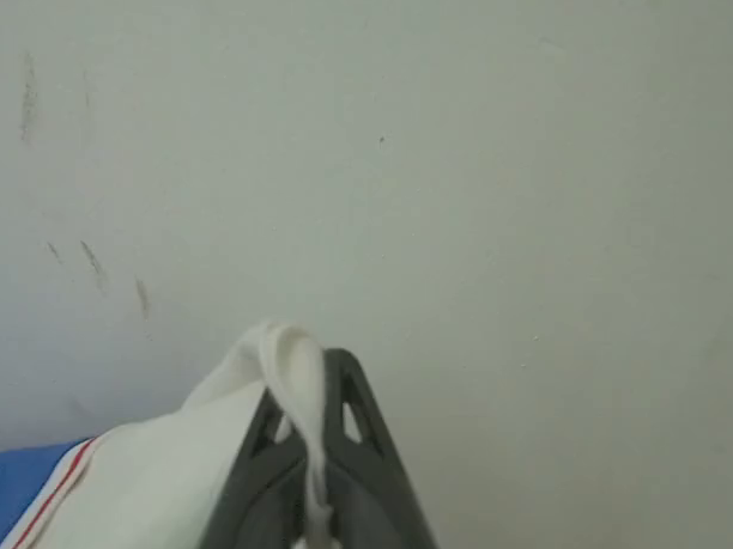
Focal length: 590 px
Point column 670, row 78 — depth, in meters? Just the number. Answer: 0.166
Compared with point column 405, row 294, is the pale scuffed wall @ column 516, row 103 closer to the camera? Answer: Yes
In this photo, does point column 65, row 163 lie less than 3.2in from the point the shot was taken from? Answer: No
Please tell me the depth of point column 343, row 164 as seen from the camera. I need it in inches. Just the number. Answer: 7.2
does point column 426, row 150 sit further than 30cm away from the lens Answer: No
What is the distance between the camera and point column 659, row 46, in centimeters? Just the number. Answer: 16.3
